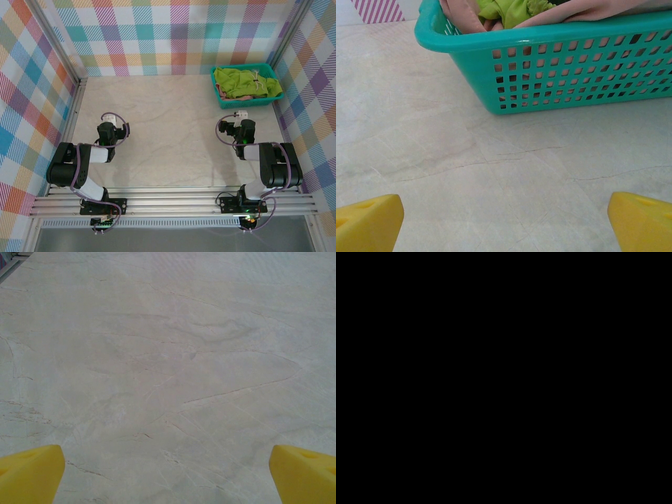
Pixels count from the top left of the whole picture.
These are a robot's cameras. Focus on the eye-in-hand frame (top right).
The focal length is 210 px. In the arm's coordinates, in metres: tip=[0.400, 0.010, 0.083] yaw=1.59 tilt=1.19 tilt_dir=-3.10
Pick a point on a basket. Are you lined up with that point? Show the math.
Basket: pixel (556, 69)
Where the gripper would land if lowered vertically: (511, 241)
Error right in the image ≈ 0.042 m
Error up in the image ≈ 0.103 m
Image right, in the arm's axes = (cos(yaw), sin(yaw)) = (cos(1.59), sin(1.59)) = (-0.019, 1.000)
Image up, in the arm's axes = (-sin(yaw), cos(yaw)) = (-1.000, -0.019)
Move = error right × image right + error up × image up = 0.042 × (-0.019, 1.000) + 0.103 × (-1.000, -0.019) = (-0.104, 0.040) m
Target = tip + move = (0.400, 0.010) + (-0.104, 0.040) = (0.296, 0.050) m
Distance to move = √((-0.104)² + 0.040²) = 0.111 m
Lined up (within 0.02 m)? 0.111 ≥ 0.02, so no
